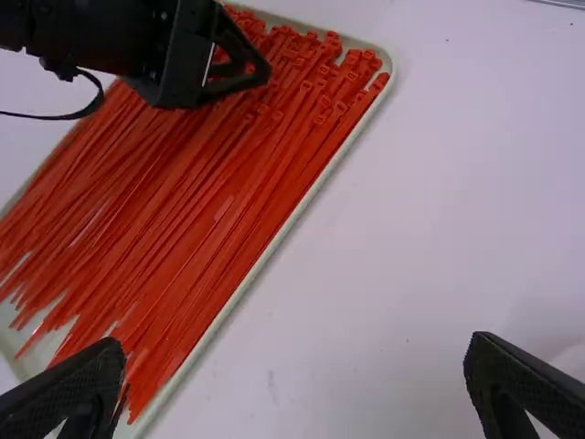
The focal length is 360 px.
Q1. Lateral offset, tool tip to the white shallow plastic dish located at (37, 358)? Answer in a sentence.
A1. The arm's lateral step to align the jaws with the white shallow plastic dish located at (37, 358) is 20.5 cm left.

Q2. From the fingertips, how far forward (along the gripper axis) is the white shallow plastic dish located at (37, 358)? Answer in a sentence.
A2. The along-axis distance from the fingertips to the white shallow plastic dish located at (37, 358) works out to 13.6 cm.

